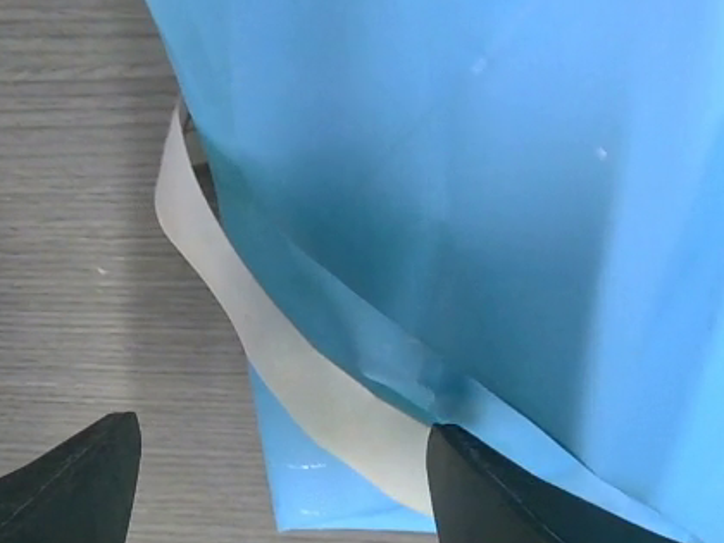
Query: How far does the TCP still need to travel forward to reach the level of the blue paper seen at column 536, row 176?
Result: 4.7 cm
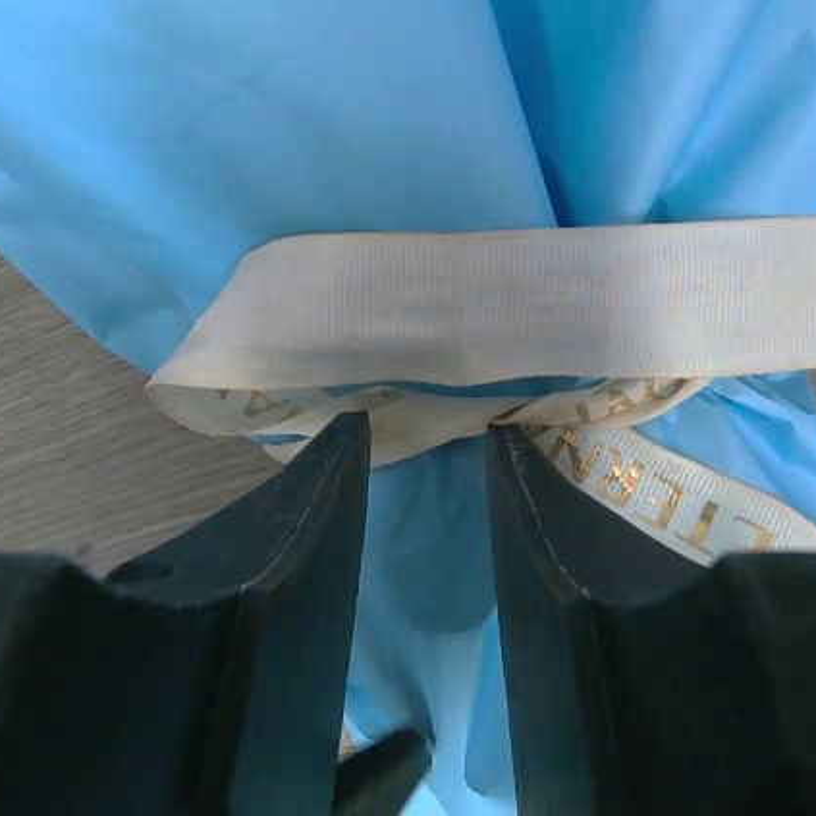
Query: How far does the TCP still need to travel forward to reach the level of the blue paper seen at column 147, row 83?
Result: 2.0 cm
